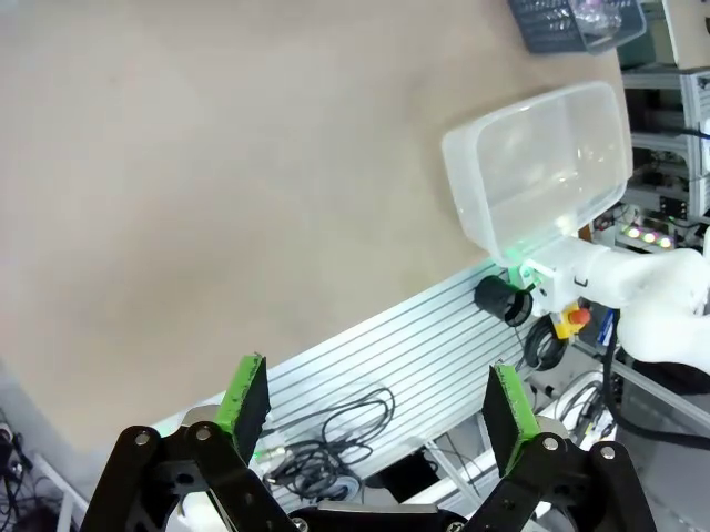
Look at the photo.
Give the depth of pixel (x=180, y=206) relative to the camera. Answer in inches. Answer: Looks like 17.4 inches.
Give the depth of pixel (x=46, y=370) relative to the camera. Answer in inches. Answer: Looks like 16.7 inches.
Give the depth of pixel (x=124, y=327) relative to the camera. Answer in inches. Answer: Looks like 17.9 inches.
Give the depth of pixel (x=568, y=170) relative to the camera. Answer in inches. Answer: Looks like 25.5 inches.
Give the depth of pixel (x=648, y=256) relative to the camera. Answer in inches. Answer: Looks like 24.7 inches.
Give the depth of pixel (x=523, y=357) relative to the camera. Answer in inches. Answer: Looks like 37.6 inches.
